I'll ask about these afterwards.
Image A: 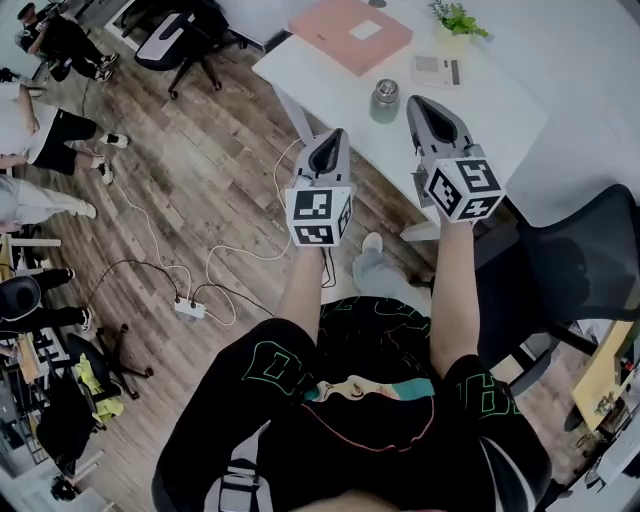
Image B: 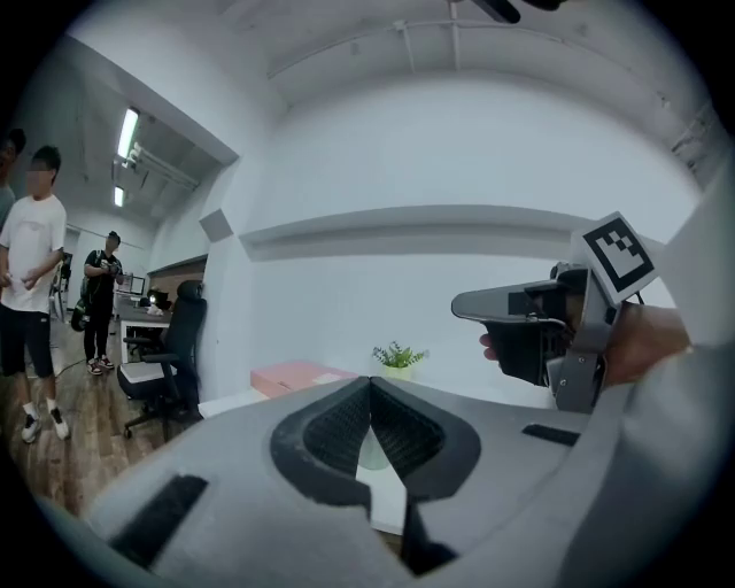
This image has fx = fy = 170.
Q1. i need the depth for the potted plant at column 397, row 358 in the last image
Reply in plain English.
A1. Maybe 0.663 m.

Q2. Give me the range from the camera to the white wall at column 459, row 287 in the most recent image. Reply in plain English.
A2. 0.689 m, roughly.

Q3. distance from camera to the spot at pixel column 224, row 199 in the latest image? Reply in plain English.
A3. 0.879 m.

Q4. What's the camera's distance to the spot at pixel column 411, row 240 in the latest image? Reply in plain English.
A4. Close to 0.789 m.

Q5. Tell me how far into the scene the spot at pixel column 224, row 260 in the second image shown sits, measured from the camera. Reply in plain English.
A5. Approximately 0.980 m.

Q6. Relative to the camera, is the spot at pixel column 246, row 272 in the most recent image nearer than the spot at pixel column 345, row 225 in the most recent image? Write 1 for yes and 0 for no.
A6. 0

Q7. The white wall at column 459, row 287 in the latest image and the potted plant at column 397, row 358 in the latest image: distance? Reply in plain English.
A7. roughly 0.398 m

